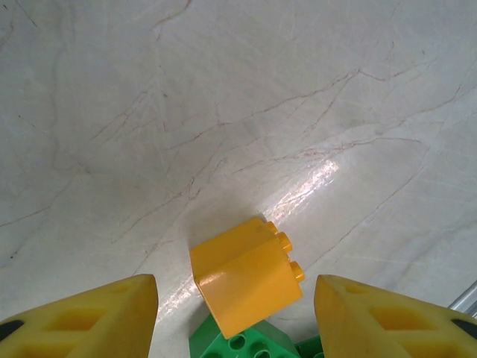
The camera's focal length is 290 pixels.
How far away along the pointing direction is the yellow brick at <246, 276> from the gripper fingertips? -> I'd say 0.9 inches.
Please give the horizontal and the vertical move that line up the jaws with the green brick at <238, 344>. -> Adjust 0.1 inches right and 2.4 inches down.
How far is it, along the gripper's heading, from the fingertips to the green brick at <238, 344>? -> The green brick at <238, 344>: 0.9 inches.
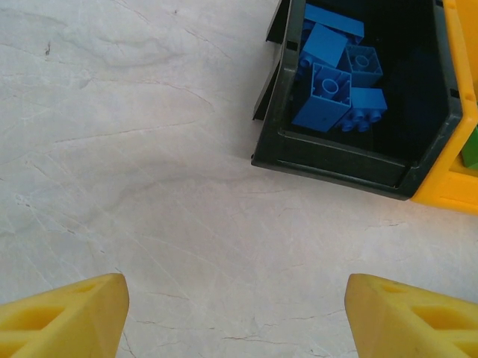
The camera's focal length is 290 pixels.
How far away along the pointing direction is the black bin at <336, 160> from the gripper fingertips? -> I'd say 4.6 inches.
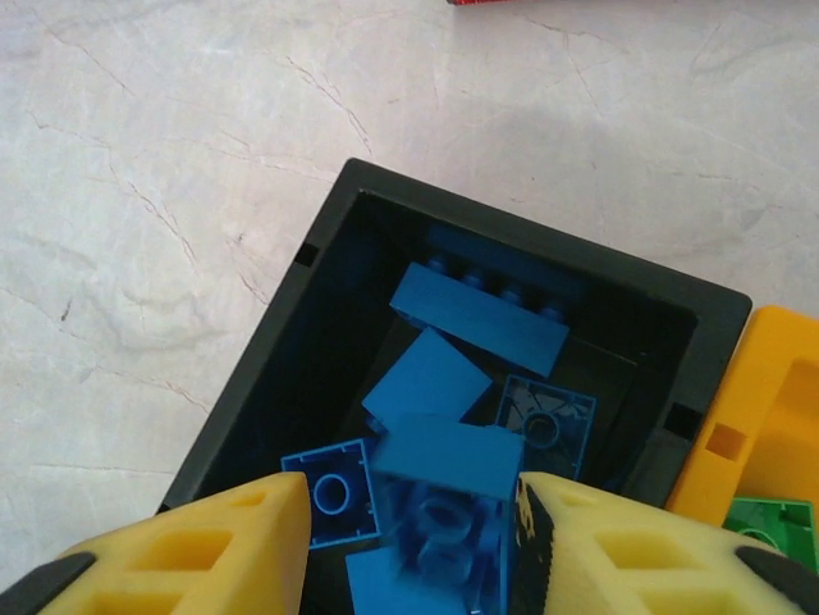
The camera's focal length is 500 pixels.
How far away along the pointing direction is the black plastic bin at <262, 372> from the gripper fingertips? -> I'd say 2.3 inches.
